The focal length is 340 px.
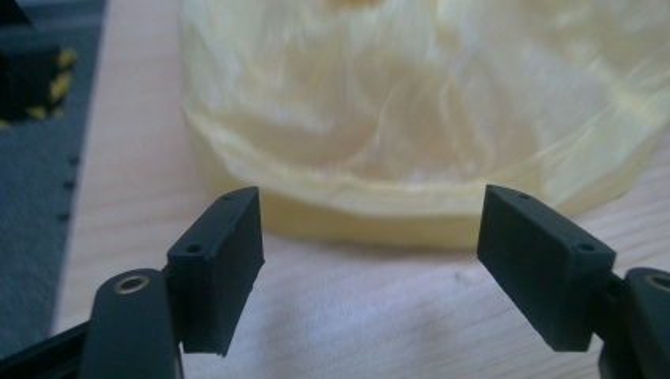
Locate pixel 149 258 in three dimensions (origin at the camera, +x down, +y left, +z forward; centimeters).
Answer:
(3.0, 8.2, 15.1)

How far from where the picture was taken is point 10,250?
2.739ft

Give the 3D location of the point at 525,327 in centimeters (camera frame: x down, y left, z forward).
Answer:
(5.3, -7.2, 13.0)

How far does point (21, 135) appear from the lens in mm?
1030

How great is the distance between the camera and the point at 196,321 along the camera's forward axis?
70 millimetres

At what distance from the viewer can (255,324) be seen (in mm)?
133

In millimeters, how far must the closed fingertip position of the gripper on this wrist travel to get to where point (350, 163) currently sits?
60

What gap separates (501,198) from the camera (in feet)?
0.293

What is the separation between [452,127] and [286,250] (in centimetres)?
11.0

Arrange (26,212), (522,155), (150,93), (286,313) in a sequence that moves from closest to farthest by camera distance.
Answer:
(286,313), (522,155), (150,93), (26,212)

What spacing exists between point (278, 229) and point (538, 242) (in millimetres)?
110

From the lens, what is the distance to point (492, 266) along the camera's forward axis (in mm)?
95

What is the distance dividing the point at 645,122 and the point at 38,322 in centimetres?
104.6

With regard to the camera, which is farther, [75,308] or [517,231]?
[75,308]

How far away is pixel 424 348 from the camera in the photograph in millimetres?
127

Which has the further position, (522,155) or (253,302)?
(522,155)

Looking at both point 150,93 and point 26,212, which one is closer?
point 150,93

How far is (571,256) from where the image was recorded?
6.7 centimetres

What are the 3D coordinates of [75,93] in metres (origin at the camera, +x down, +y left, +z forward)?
(-0.317, 0.862, 1.125)

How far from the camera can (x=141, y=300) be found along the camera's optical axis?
2.32 inches

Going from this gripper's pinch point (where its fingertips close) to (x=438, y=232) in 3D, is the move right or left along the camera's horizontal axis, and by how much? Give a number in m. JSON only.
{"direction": "right", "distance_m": 0.036}

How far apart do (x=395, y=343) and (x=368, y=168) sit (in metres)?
0.080

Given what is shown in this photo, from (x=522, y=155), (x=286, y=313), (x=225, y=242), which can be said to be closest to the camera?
(x=225, y=242)

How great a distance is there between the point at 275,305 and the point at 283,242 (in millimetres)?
28

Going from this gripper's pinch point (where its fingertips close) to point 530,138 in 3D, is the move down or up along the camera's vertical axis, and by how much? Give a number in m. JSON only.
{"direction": "up", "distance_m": 0.034}

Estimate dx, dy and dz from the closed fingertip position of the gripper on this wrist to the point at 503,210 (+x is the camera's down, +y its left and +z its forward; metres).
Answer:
(-0.002, -0.034, -0.024)
